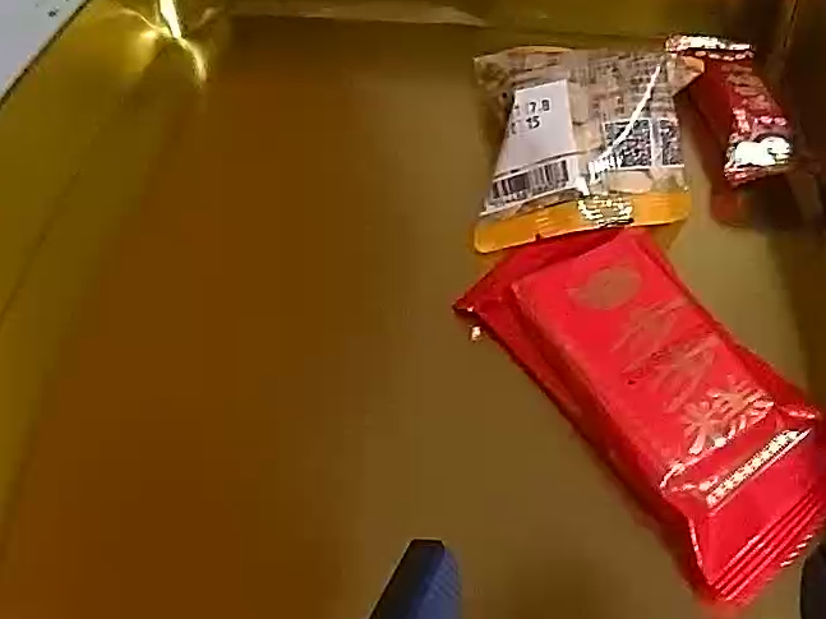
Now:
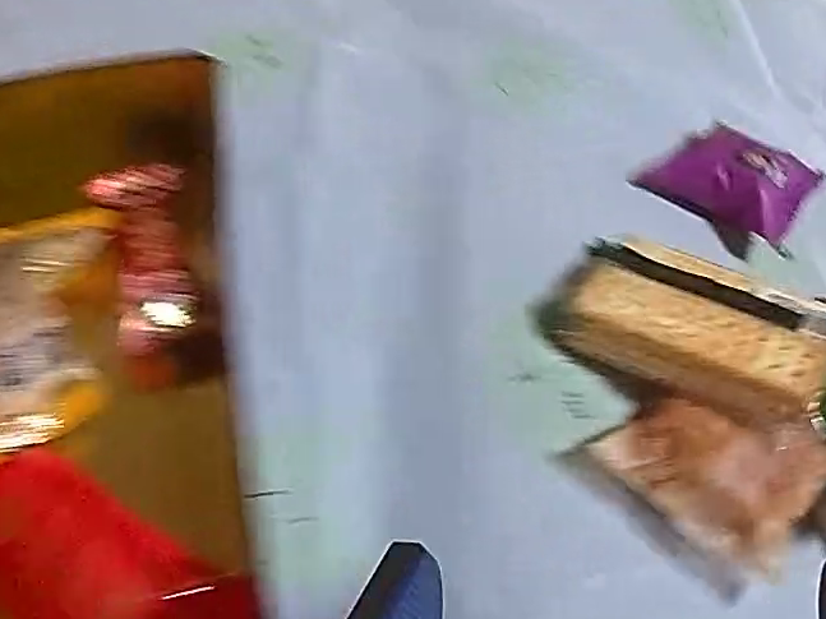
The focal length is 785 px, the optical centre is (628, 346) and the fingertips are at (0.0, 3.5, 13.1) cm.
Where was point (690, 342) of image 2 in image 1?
out of view
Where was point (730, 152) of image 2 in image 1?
out of view
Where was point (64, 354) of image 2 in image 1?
[674, 153]
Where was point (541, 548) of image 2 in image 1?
out of view
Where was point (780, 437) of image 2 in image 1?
out of view
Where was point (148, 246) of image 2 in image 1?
[745, 93]
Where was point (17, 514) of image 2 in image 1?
[624, 285]
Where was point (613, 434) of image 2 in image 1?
out of view
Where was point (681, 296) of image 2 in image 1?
out of view
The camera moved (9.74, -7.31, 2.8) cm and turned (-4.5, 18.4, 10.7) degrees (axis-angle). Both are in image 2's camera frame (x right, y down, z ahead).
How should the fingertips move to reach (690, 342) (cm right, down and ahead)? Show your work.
Same point in image 1: out of view, so can't triangulate
Depth ≈ 25.7 cm
Right of the camera = (x - centre x) · depth / focal length = (690 - 628) · 25.7 / 785 = 2.0 cm
Down from the camera = (y - centre y) · depth / focal length = (342 - 346) · 25.7 / 785 = -0.1 cm
Offset = (right, down, depth) - fingertips = (2.0, -0.1, 25.7) - (0.0, 3.5, 13.1) = (2.0, -3.6, 12.6) cm
Would the fingertips close on that exact spot? no
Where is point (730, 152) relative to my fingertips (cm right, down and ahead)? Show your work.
Same point in image 1: out of view, so can't triangulate
Depth ≈ 33.0 cm
Right of the camera ≈ 4.4 cm
Down from the camera ≈ -8.4 cm
Offset = (right, down, depth) - fingertips = (4.4, -8.4, 33.0) - (0.0, 3.5, 13.1) = (4.4, -11.9, 19.9) cm
Would the fingertips close on that exact spot? no
